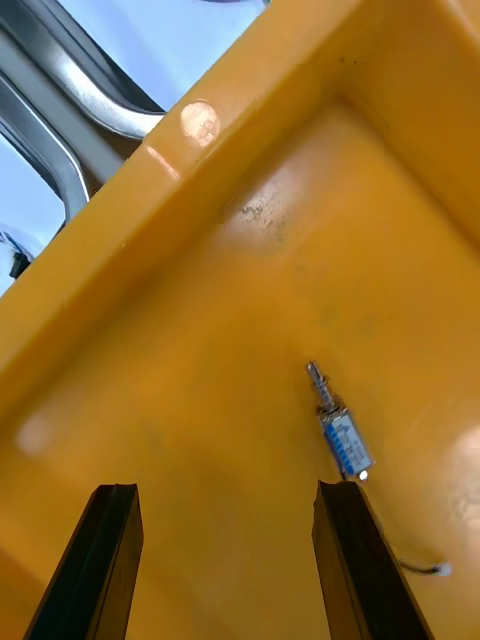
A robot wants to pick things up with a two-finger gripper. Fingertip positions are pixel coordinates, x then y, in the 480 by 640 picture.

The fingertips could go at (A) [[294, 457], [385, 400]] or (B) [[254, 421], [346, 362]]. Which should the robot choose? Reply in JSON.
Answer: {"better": "A", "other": "slips"}

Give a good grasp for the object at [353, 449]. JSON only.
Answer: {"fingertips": [[297, 433], [370, 401]]}

